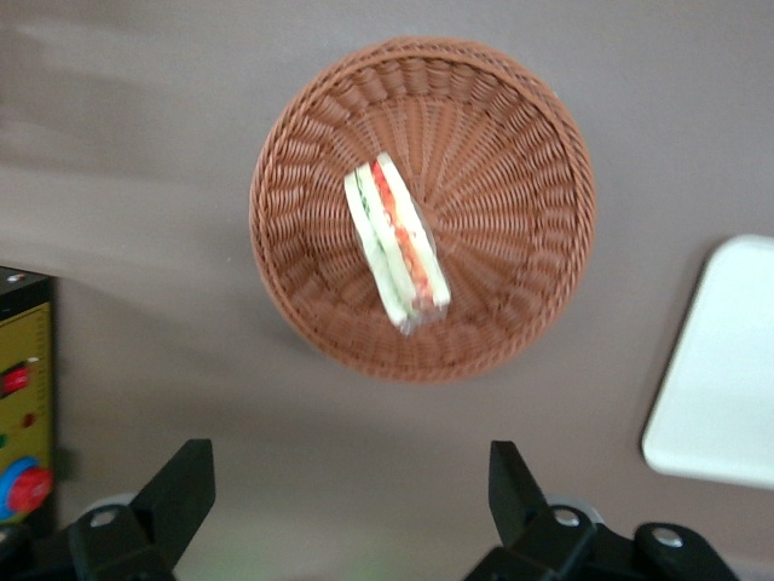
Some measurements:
Looking down the gripper's axis, how far ahead of the tips is the sandwich @ (x=397, y=242), in mm? No need to be exact.
212

How far do the fingertips need to slide left or right to match up with the sandwich @ (x=397, y=242), in mm? No need to be exact. Positive means right.
19

up or down in the picture so the gripper points at the sandwich @ (x=397, y=242)
up

